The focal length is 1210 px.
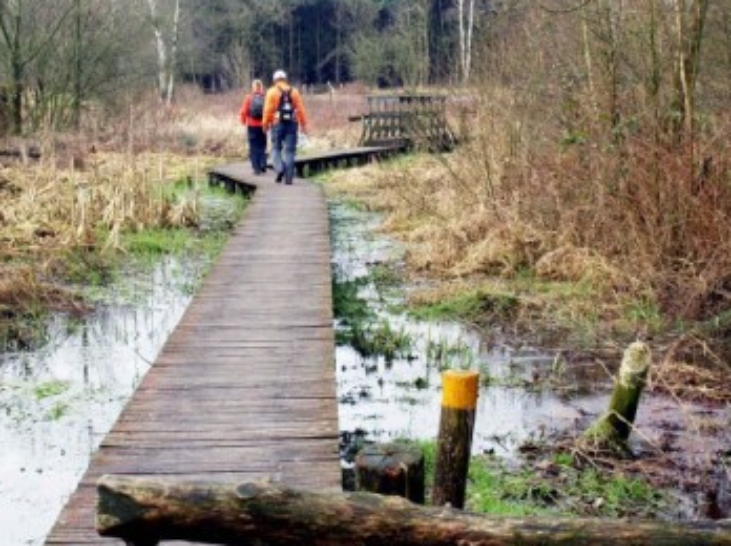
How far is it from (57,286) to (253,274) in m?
2.28

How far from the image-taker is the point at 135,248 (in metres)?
15.9

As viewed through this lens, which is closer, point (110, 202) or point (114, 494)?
point (114, 494)

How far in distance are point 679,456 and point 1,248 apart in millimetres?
9406

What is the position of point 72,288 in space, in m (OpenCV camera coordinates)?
(-3.22, 0.17, 13.31)

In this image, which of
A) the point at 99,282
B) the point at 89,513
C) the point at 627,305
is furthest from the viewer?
the point at 99,282

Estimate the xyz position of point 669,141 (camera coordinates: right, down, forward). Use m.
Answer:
(3.17, -1.37, 12.60)

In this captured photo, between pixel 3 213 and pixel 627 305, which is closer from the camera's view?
pixel 627 305

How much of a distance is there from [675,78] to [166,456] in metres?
8.44

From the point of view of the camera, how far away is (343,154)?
27.9 meters

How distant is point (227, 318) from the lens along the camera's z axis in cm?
1022

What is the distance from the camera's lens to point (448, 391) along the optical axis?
186 inches

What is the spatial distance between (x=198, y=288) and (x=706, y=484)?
666 centimetres

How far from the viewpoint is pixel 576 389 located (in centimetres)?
942

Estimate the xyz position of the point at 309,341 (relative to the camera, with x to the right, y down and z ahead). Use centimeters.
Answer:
(-43, 52, 927)

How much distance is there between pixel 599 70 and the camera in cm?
1401

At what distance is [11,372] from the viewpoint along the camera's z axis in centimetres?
1007

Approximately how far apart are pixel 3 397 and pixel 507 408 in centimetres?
386

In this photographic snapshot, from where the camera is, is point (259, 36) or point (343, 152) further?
point (259, 36)

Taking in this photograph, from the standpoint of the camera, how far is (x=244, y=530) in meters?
3.01

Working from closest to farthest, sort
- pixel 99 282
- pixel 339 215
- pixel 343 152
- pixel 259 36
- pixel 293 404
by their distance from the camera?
pixel 293 404 < pixel 99 282 < pixel 339 215 < pixel 343 152 < pixel 259 36

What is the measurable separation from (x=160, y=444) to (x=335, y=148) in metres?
23.5

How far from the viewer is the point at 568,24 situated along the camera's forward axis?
14.7 meters
